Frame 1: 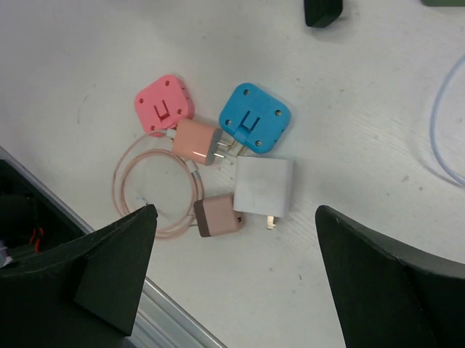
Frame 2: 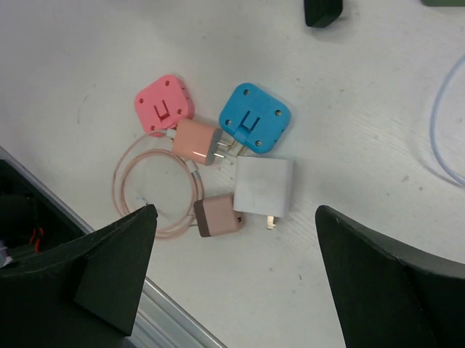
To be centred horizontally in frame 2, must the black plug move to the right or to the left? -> left
